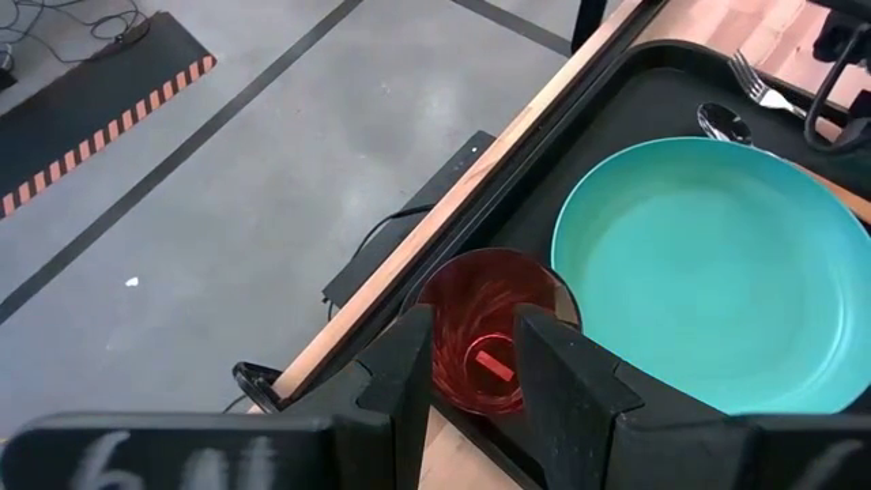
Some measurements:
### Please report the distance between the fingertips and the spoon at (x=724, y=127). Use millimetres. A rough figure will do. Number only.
435

